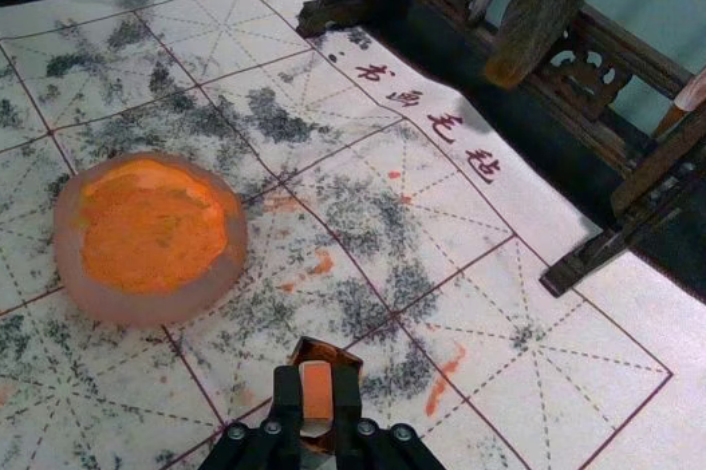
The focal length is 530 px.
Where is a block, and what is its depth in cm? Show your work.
Position in the image: (319, 391)
Edges: (315, 360), (317, 437)
Span in the image = √((317 − 315)² + (437 − 360)²) = 77 px
True span ≈ 2.2 cm
Distance from the camera = focal length × true span / span in the image = 530 × 2.2 / 77 = 15.1 cm
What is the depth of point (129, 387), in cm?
22.7
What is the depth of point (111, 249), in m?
0.251
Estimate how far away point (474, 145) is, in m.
0.338
